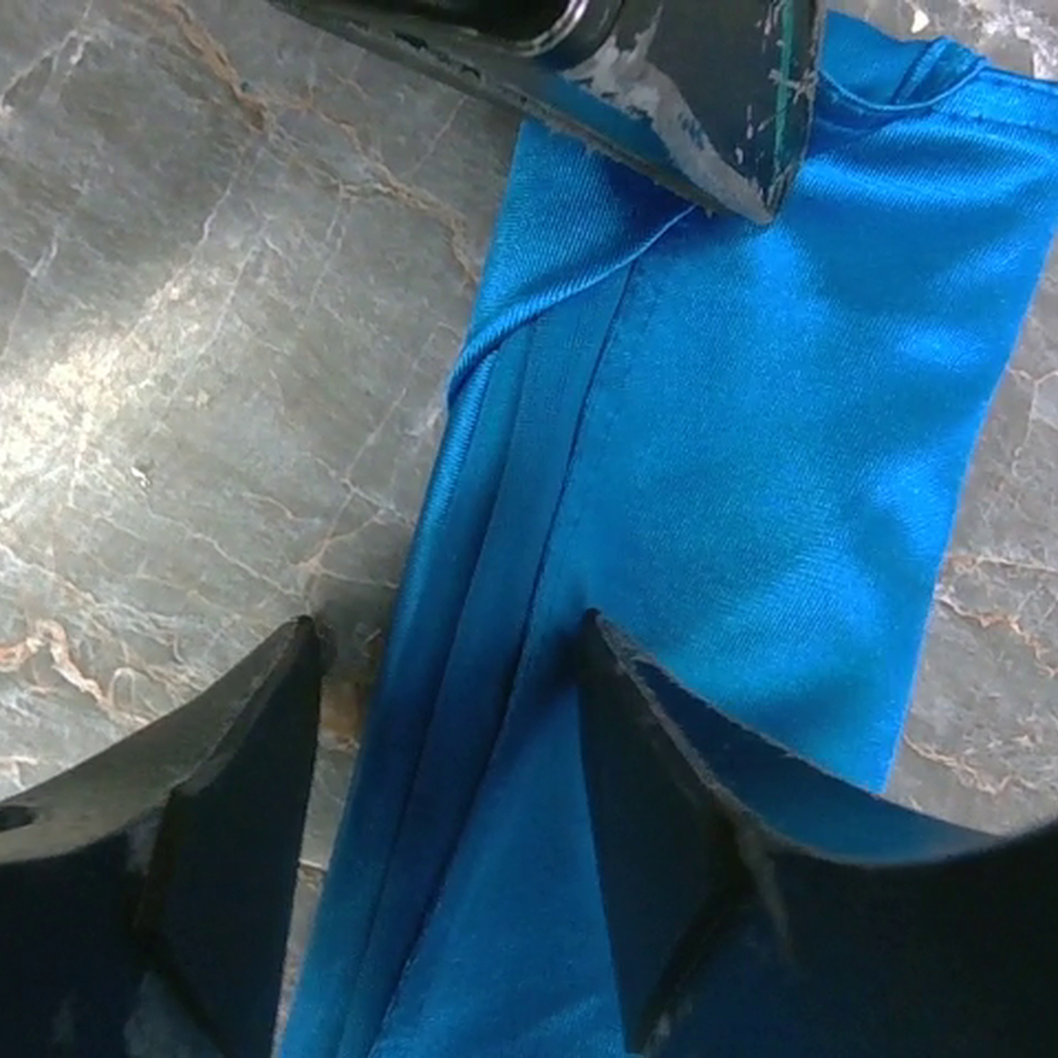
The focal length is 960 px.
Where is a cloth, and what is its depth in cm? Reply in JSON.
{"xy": [726, 375], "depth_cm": 15.5}
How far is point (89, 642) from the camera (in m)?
0.15
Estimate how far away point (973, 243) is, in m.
0.15
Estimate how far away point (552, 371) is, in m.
0.15
